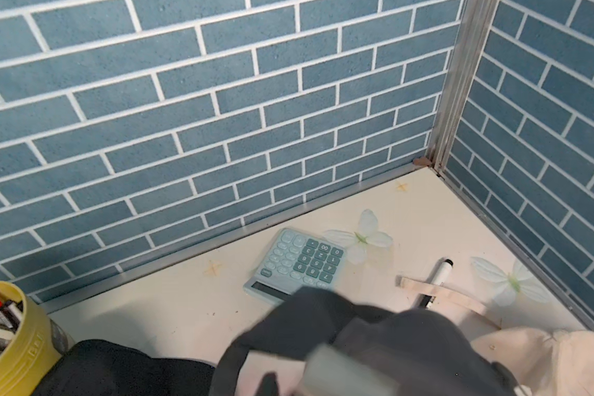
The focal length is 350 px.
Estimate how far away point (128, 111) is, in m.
0.446
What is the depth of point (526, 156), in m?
0.600
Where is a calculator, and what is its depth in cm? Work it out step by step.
Pixel: (303, 260)
Edges: (264, 256), (333, 286)
Size in pixels = √((333 − 264)² + (286 − 256)²) = 75 px
Real size ≈ 12.1 cm
Depth = focal length × real size / size in pixels = 350 × 12.1 / 75 = 56.5 cm
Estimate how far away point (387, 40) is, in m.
0.534
